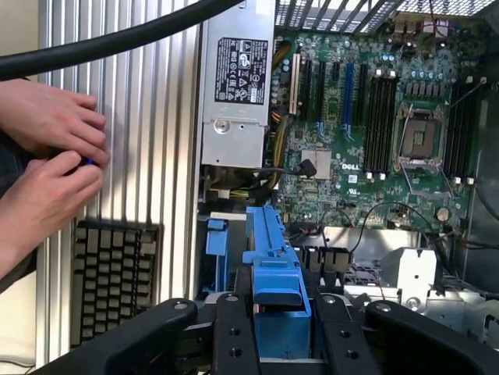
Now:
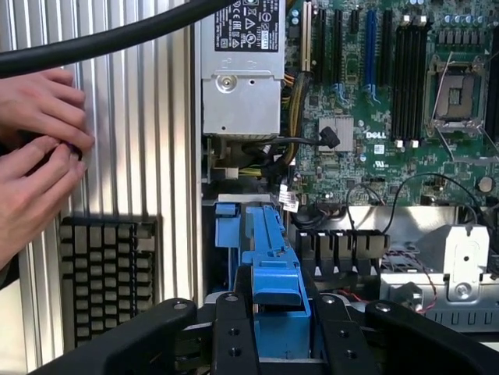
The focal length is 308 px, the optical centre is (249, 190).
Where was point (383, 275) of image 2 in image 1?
[346, 286]
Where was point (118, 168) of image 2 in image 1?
[128, 181]
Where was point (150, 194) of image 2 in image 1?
[155, 206]
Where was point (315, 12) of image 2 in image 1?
[303, 62]
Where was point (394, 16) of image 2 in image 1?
[369, 68]
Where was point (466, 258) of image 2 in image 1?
[416, 277]
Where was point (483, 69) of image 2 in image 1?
[443, 117]
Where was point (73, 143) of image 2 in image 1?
[93, 159]
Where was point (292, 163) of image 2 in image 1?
[275, 188]
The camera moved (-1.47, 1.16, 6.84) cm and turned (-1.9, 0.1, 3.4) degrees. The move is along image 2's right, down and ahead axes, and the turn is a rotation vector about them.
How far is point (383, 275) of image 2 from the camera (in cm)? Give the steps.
In image 1: (346, 286)
Lens distortion: small
Corrected for the turn = (346, 286) rotated by (1.9, -0.1, -3.4) degrees = (350, 269)
Shift in x = 350 - 383 = -33 px
Pixels from centre = 350 - 249 = 101 px
Depth = (focal length · move right - pixels from centre · move ahead) / shift = (308 · (-1.47) - 101 · 6.84) / (-33) = (-452.76 - 690.84) / (-33) = -1143.6 / (-33) = 34.7 cm
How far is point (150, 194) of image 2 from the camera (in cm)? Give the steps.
In image 1: (155, 206)
Lens distortion: small
Corrected for the turn = (155, 206) rotated by (1.9, -0.1, -3.4) degrees = (155, 201)
Shift in y = 201 - 194 = 7 px, too small to triangulate
Depth ≈ 42.5 cm
